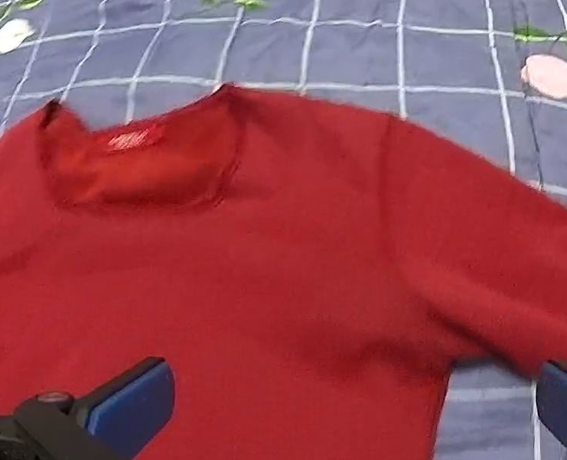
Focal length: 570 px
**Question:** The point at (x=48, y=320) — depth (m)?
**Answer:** ~0.345 meters

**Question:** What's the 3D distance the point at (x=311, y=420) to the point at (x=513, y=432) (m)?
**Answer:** ~0.108 meters

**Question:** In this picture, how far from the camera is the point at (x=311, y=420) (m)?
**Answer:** ~0.288 meters

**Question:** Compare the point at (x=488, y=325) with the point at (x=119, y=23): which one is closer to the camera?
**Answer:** The point at (x=488, y=325)

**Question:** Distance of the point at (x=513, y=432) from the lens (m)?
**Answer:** ~0.271 meters

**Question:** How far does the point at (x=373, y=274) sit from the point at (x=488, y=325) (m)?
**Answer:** ~0.069 meters

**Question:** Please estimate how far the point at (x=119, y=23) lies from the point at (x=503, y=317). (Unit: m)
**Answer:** ~0.397 meters

